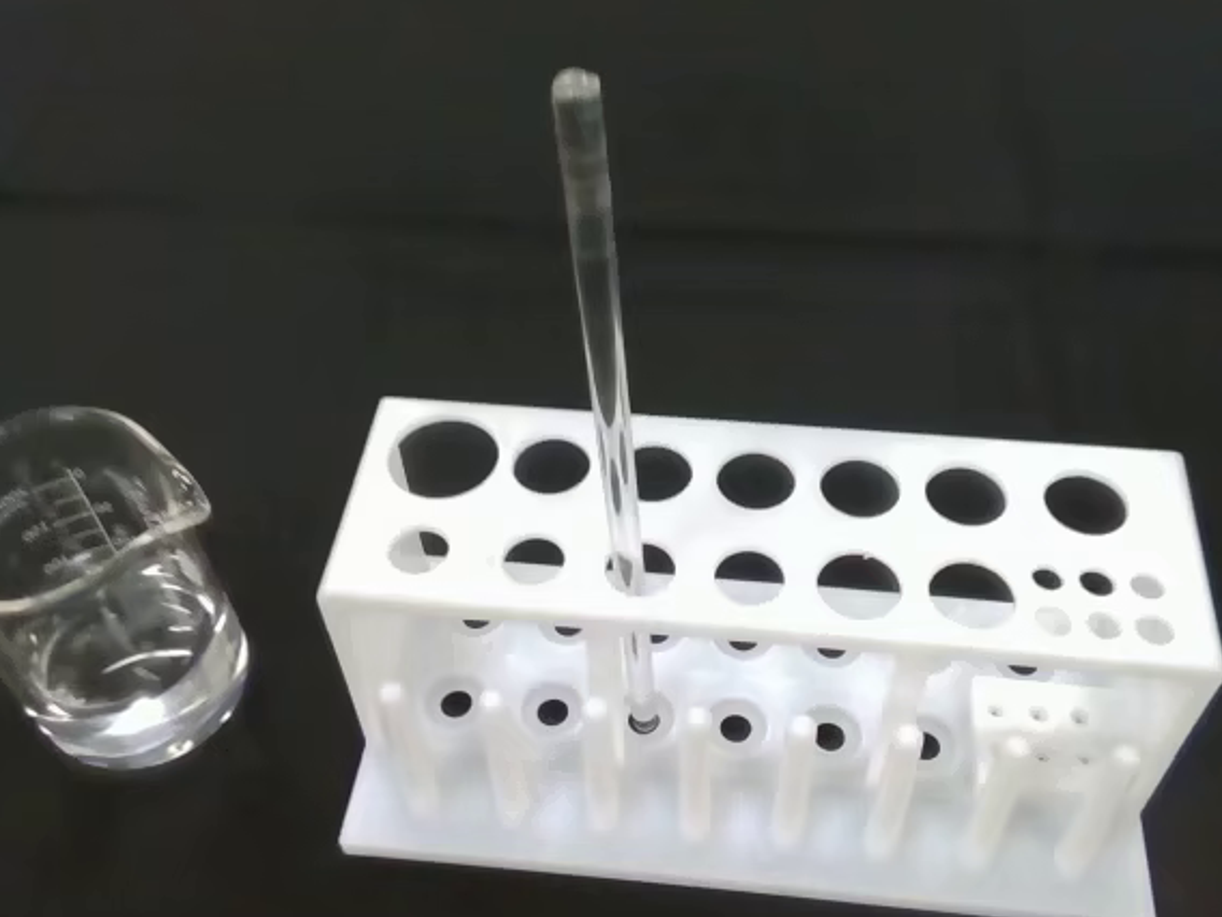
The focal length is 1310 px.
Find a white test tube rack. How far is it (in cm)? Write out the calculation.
Position in the image: (939, 661)
Edges: (325, 619), (1211, 696)
Apparent size = √((1211 − 325)² + (696 − 619)²) = 889 px
Real size ≈ 22.6 cm
Depth = focal length × real size ÷ apparent size = 1310 × 22.6 ÷ 889 = 33.3 cm
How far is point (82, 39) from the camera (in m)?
0.66
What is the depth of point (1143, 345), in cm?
51.6
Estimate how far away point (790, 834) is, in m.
0.37
